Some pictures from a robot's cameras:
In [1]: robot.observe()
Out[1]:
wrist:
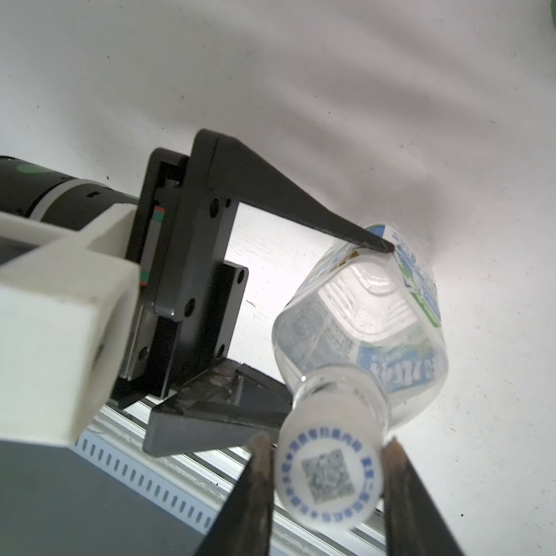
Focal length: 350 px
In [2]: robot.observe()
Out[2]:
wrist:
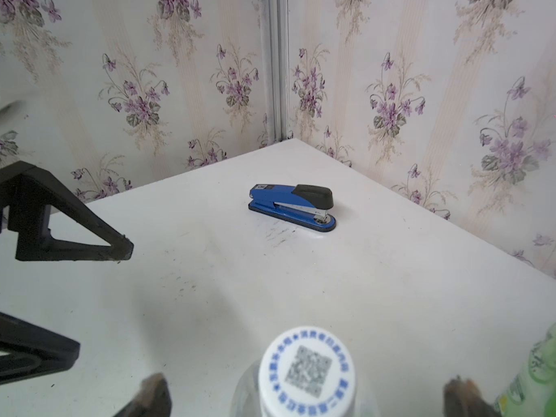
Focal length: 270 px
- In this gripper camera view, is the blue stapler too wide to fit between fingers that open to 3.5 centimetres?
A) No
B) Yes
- B
